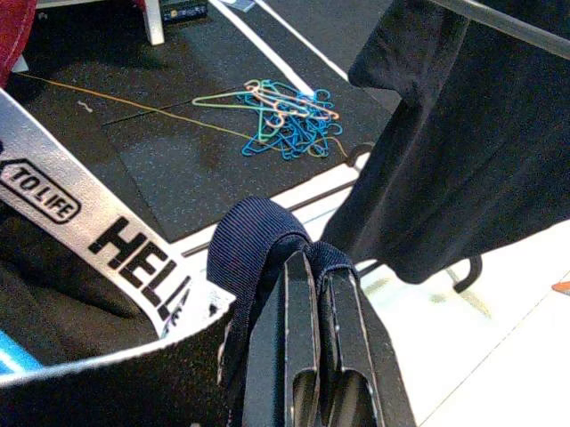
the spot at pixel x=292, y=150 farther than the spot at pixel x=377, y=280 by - 7.3 inches
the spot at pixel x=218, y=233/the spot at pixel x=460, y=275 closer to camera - the spot at pixel x=218, y=233
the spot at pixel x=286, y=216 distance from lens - 4.7 inches
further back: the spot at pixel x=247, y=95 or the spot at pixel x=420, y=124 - the spot at pixel x=247, y=95
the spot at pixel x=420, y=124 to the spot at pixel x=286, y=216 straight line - 15.1 inches
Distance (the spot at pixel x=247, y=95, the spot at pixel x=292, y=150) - 11.1 inches
